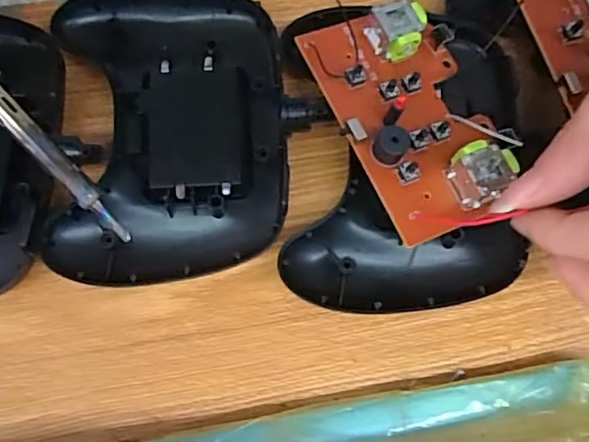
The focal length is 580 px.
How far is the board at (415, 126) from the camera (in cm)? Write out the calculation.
Opposite edges: (362, 15), (478, 226)
Actual span ≈ 8.9 cm
Span in pixels = √((478 − 362)² + (226 − 15)²) = 241 px
Depth = focal length × actual span / span in pixels = 580 × 8.9 / 241 = 21.4 cm
